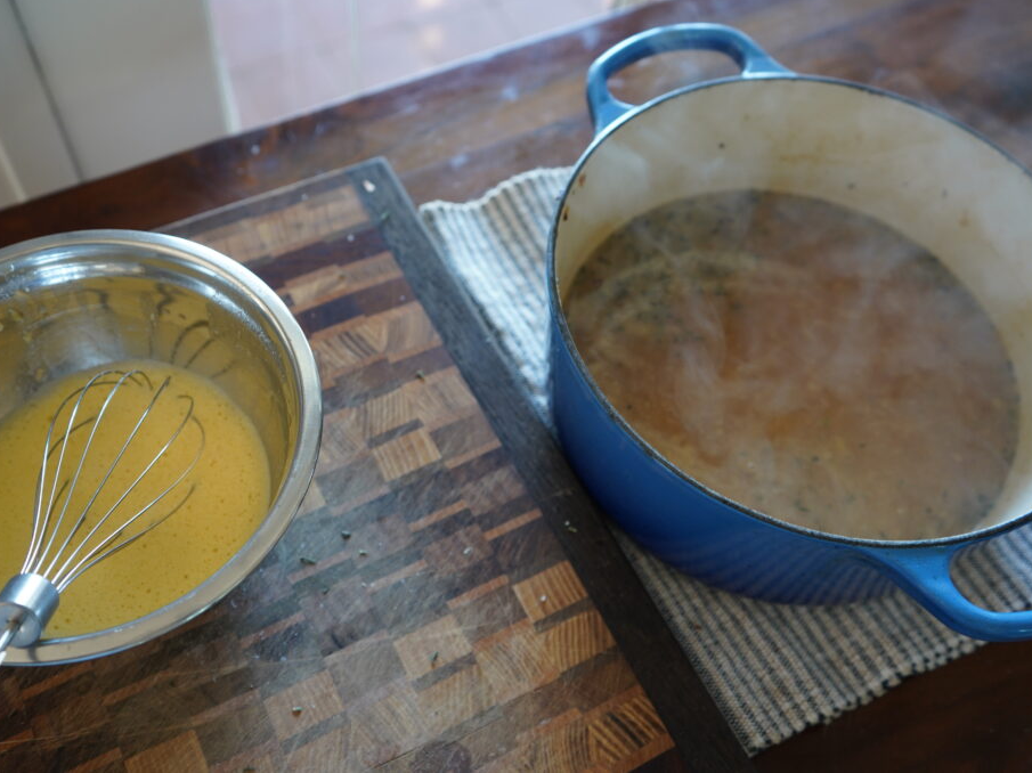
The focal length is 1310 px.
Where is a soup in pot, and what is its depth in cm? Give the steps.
Position in the image: (802, 363)
Edge pixels: (588, 260), (1008, 464)
Span in pixels = √((1008 - 588)² + (464 - 260)²) = 467 px
Real span ≈ 26.8 cm
Depth = focal length · real span / span in pixels = 1310 · 26.8 / 467 = 75.2 cm
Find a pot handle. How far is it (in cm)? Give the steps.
Position in the image: (664, 45)
Edge pixels: (587, 82), (750, 40)
Span in pixels = √((750 - 587)² + (82 - 40)²) = 168 px
Real span ≈ 9.5 cm
Depth = focal length · real span / span in pixels = 1310 · 9.5 / 168 = 74.1 cm
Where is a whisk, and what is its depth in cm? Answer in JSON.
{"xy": [65, 527], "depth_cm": 64.9}
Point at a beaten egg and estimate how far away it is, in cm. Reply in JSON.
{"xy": [154, 554], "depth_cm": 64.0}
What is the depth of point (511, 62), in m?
0.889
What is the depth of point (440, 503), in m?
0.682
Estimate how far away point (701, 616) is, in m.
0.694
